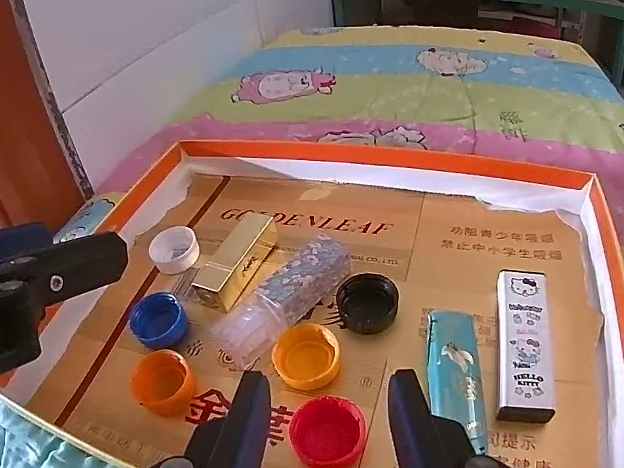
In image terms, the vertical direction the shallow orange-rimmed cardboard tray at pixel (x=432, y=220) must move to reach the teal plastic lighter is down.
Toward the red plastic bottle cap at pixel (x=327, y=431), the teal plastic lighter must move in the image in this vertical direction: down.
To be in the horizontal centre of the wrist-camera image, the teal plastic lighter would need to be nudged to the left.
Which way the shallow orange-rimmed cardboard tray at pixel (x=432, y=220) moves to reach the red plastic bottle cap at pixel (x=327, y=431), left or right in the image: left.
